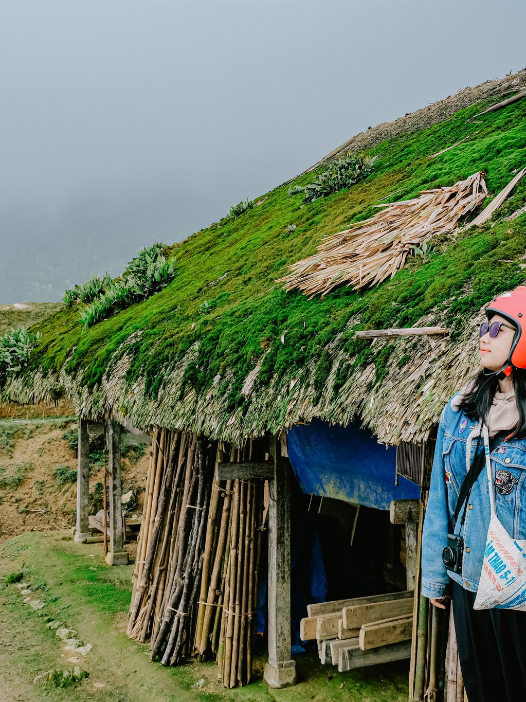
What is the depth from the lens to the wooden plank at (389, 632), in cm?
432.8
